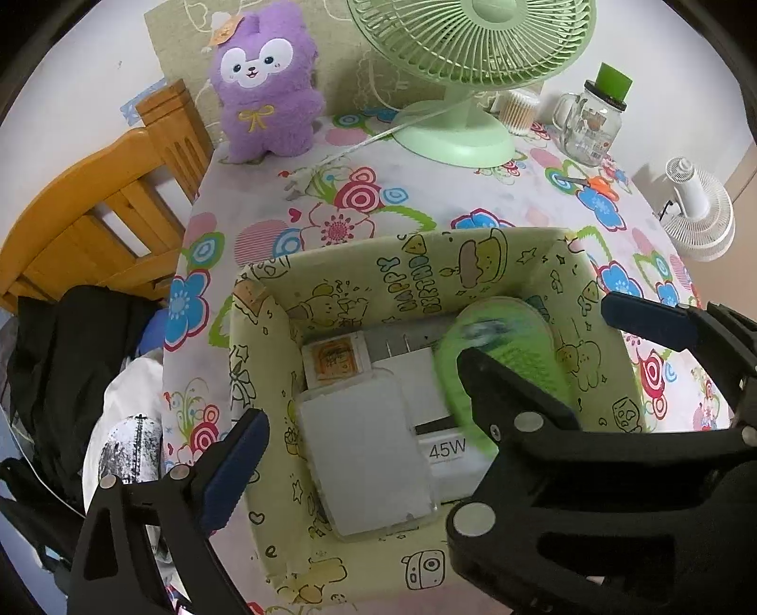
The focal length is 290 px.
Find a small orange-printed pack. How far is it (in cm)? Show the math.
Location: (333, 357)
Edge pixels: (304, 367), (368, 352)
Apparent size = √((368 − 304)² + (367 − 352)²) = 66 px
Physical size ≈ 4.3 cm
Distance from the camera = focal length × physical size ÷ apparent size = 290 × 4.3 ÷ 66 = 18.9 cm
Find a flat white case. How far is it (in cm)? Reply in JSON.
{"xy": [364, 454], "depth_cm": 13.3}
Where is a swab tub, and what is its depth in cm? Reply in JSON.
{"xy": [518, 111], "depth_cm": 31.0}
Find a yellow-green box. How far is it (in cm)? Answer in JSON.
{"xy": [426, 279], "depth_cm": 16.4}
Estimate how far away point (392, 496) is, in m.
0.125
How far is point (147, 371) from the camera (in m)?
0.369
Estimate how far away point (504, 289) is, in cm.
18.6
